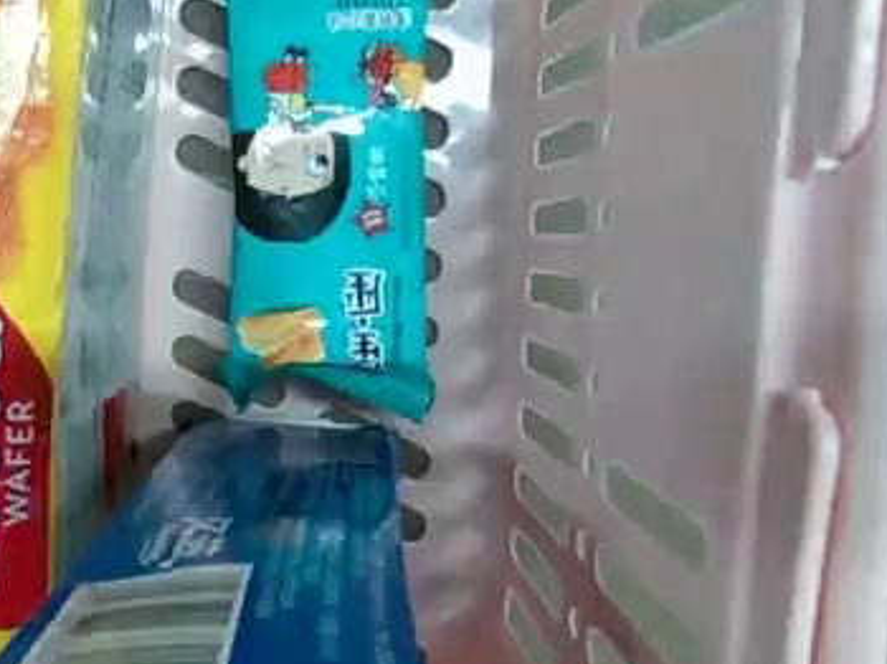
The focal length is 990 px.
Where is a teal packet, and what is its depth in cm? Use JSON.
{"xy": [325, 1], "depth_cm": 22.8}
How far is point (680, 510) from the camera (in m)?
0.155
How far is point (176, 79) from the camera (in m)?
0.265
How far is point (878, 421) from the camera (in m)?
0.119
